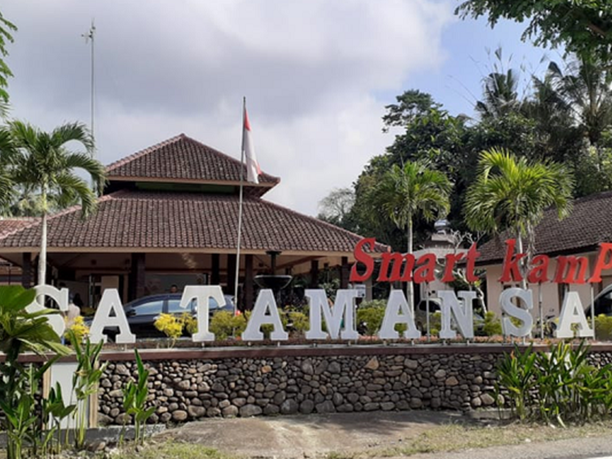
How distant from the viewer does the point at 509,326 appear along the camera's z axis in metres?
12.8

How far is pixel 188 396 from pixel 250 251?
843 cm

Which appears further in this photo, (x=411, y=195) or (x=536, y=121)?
(x=536, y=121)

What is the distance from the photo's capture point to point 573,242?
2298 centimetres

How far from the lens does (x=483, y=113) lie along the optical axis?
42.9 meters

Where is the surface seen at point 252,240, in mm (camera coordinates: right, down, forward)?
(-1657, 343, 19671)

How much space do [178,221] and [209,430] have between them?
432 inches

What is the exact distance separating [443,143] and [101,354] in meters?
29.9

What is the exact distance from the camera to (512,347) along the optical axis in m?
12.7

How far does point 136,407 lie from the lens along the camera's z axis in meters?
9.46

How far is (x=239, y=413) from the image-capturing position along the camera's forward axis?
11.3 meters

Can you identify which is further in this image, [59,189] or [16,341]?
[59,189]

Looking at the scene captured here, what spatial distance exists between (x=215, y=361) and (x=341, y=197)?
1554 inches

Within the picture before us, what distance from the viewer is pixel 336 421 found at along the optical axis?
1104 cm

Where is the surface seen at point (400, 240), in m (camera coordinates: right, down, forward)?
(5.73, 0.68, 39.07)

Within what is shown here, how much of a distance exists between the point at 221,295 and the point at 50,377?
3.21 m

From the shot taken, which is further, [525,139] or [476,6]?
[525,139]

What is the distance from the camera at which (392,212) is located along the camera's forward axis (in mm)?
20628

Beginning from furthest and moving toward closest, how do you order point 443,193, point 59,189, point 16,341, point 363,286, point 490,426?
point 363,286, point 443,193, point 59,189, point 490,426, point 16,341

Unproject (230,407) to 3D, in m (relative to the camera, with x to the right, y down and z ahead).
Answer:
(-1.34, 3.15, 11.33)

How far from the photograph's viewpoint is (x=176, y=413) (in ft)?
36.3

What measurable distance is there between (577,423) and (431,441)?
3147 mm

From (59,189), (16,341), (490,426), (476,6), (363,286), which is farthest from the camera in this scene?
(363,286)
